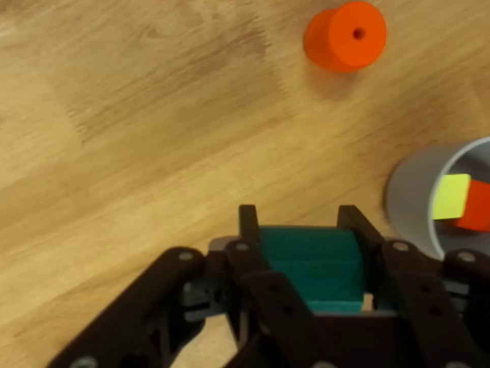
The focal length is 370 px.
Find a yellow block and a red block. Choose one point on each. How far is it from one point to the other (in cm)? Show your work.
Yellow block: at (448, 206), depth ≈ 24.5 cm
Red block: at (478, 219), depth ≈ 25.2 cm
Gap across the image ≈ 2.6 cm
Depth gap = 25.2 − 24.5 = 0.7 cm
Straight-line distance = √(gap across the image² + depth gap²) = √(2.6² + 0.7²) = 2.7 cm
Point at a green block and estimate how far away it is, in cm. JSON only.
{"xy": [312, 253], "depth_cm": 14.4}
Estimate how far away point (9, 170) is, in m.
0.23
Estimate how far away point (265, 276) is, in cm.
10.2
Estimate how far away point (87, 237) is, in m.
0.24
